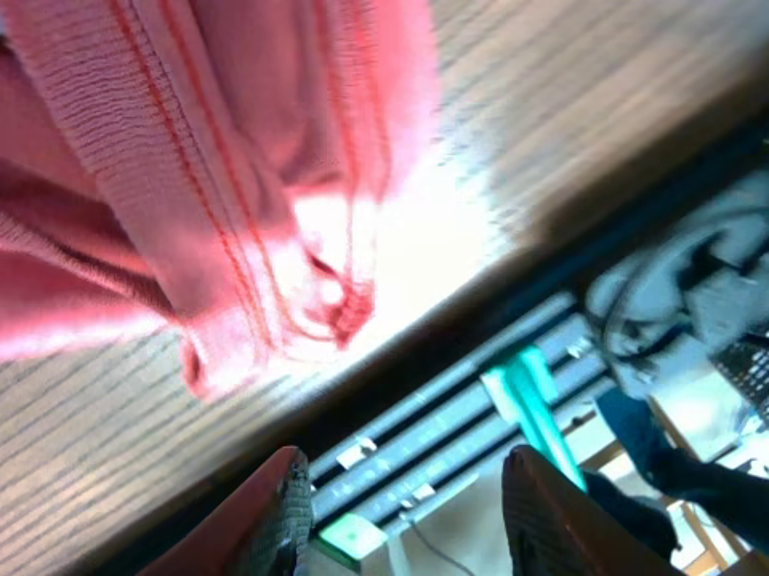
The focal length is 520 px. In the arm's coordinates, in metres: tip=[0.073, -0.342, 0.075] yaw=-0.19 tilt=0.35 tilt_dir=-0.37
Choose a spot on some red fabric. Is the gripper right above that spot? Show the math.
Red fabric: at (152, 162)
Going straight down, the gripper lands at: (316, 276)
Gap right in the picture ≈ -0.038 m
Gap up in the picture ≈ 0.040 m
Picture right, in the arm's axes = (cos(yaw), sin(yaw)) = (cos(-0.19), sin(-0.19)) = (0.982, -0.189)
Picture up, in the arm's axes = (-sin(yaw), cos(yaw)) = (0.189, 0.982)
Move = gap right · picture right + gap up · picture up = -0.038 · (0.982, -0.189) + 0.040 · (0.189, 0.982) = (-0.030, 0.046) m
Target = tip + move = (0.073, -0.342) + (-0.030, 0.046) = (0.043, -0.296) m
Distance to move = √((-0.030)² + 0.046²) = 0.055 m
Lined up (within 0.02 m)? 0.055 ≥ 0.02, so no
